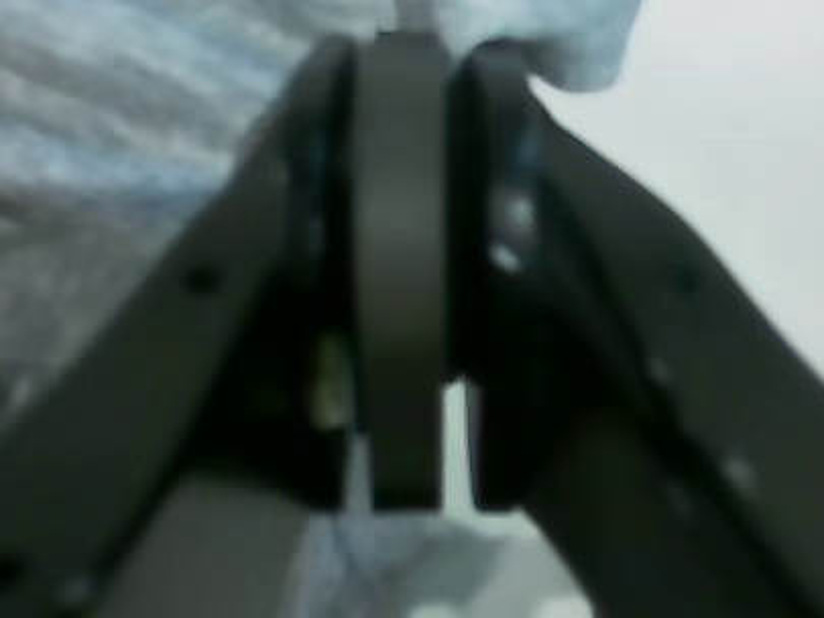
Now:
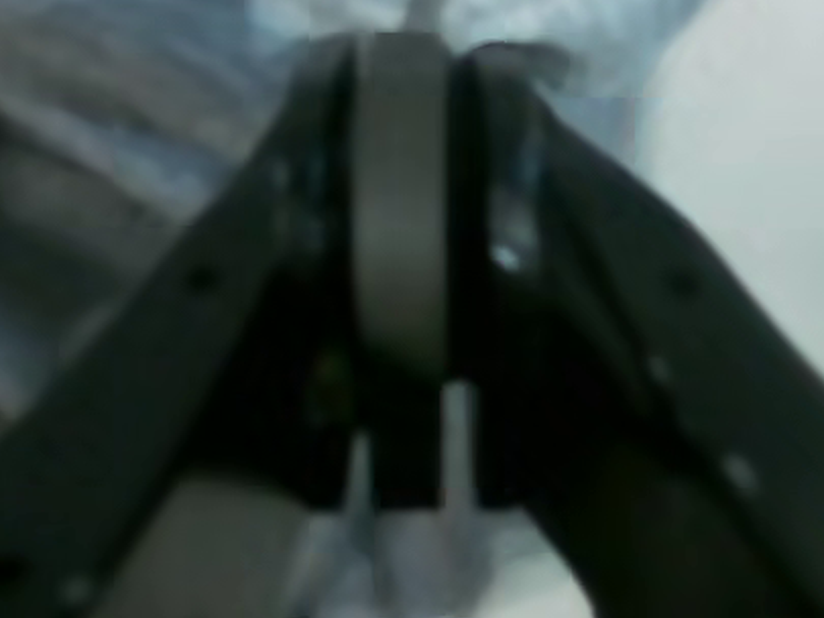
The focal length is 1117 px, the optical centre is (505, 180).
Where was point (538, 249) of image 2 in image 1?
on the gripper
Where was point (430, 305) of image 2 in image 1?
on the gripper
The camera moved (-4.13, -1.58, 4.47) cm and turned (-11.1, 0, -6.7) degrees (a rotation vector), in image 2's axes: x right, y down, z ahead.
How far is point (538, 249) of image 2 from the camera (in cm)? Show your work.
In image 1: it moves with the camera, so can't triangulate
Estimated depth ~ 9.0 cm
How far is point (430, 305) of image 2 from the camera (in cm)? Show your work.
In image 1: it moves with the camera, so can't triangulate
Estimated depth ~ 9.2 cm
